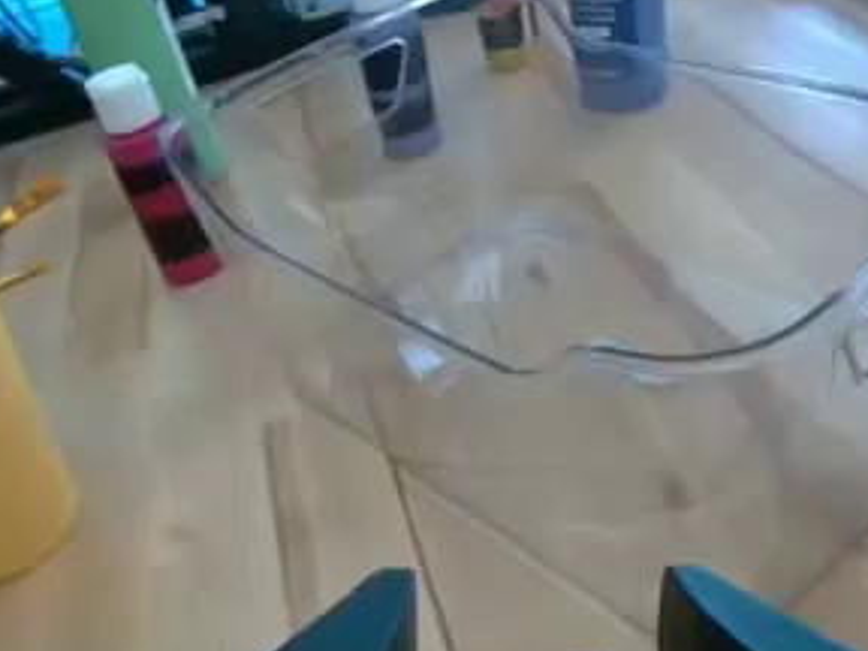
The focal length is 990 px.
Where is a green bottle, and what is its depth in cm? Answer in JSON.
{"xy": [97, 1], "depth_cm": 48.6}
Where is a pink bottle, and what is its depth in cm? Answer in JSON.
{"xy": [119, 85], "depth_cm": 41.9}
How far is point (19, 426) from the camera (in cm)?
32.4
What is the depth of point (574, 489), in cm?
32.0
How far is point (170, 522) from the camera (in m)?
0.351
